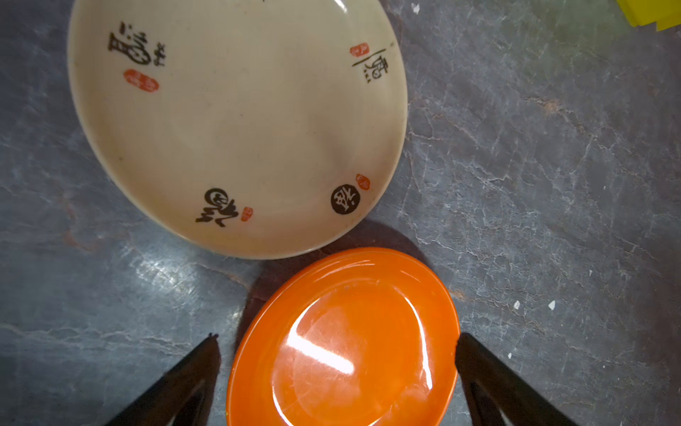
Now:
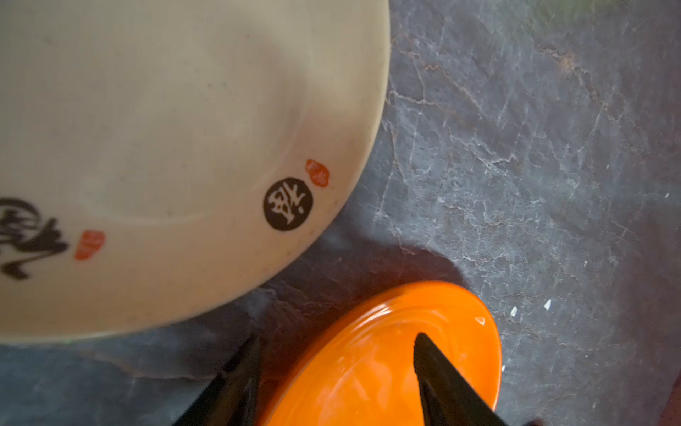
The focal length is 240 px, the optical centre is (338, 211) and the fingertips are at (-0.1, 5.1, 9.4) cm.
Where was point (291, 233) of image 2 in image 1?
[346, 216]
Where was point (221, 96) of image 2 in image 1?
[313, 139]
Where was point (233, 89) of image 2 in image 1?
[318, 135]
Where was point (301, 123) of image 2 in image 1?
[354, 153]
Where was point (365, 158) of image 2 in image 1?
[391, 174]
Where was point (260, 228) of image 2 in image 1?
[329, 212]
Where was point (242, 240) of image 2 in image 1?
[318, 218]
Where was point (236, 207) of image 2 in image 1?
[316, 200]
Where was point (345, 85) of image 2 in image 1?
[380, 131]
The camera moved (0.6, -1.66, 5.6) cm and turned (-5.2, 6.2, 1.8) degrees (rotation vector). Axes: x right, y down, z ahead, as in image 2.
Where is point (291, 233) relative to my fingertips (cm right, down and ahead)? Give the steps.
Match in image 1: (346, 216)
Lens distortion: small
Without the rotation = (346, 216) rotated by (5.2, -6.2, -1.8) degrees = (320, 194)
Shift in y = 194 − 233 = -39 px
Pixels from centre = 194 − 211 = -17 px
Depth = (focal length × move down − pixels from centre × move ahead) / shift = (240 × (-1.66) − (-17) × 5.6) / (-39) = (-398.4 − (-95.2)) / (-39) = -303.2 / (-39) = 7.8 cm
Right of the camera = (x − centre x) × depth / focal length = (291 − 338) × 7.8 / 240 = -1.5 cm
Down from the camera = (y − centre y) × depth / focal length = (233 − 211) × 7.8 / 240 = 0.7 cm
From the fingertips = (right, down, depth) − fingertips = (-1.5, 0.7, 7.8) − (-0.1, 5.1, 9.4) = (-1.4, -4.4, -1.6) cm
Would the fingertips close on that exact spot? no
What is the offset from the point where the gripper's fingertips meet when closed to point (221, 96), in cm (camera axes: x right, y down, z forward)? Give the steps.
Match in image 1: (313, 139)
Lens distortion: small
Without the rotation = (313, 139) rotated by (5.2, -6.2, -1.8) degrees = (282, 114)
Shift in x = 282 − 221 = 61 px
Pixels from centre = 282 − 338 = -56 px
Depth = (focal length × move right − pixels from centre × move ahead) / shift = (240 × 0.6 − (-56) × 5.6) / 61 = (144 − (-313.6)) / 61 = 457.6 / 61 = 7.5 cm
Right of the camera ≈ -3.6 cm
Down from the camera ≈ -3.4 cm
From the fingertips = (right, down, depth) − fingertips = (-3.6, -3.4, 7.5) − (-0.1, 5.1, 9.4) = (-3.5, -8.5, -1.9) cm
Would the fingertips close on that exact spot? no
